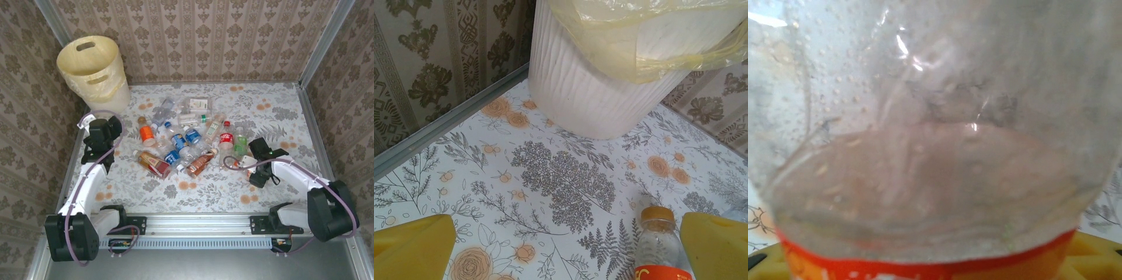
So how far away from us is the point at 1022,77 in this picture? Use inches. 3.4 inches.
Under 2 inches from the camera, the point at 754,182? No.
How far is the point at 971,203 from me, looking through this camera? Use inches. 3.9 inches.
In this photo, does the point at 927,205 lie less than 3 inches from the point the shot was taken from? No.
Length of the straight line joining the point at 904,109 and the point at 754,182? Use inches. 2.4 inches.
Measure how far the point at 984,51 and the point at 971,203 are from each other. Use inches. 2.4 inches.
